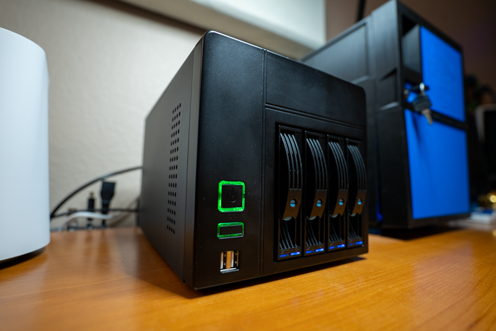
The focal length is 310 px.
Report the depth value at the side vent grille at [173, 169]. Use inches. 10.5 in from the camera.
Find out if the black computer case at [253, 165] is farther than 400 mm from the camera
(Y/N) N
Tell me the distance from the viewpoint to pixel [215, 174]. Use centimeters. Maybe 21.9 cm.
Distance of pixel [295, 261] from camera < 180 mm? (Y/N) N
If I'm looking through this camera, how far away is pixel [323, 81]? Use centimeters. Estimated at 28.5 cm.
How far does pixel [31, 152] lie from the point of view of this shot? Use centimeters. Roughly 26.7 cm from the viewpoint.
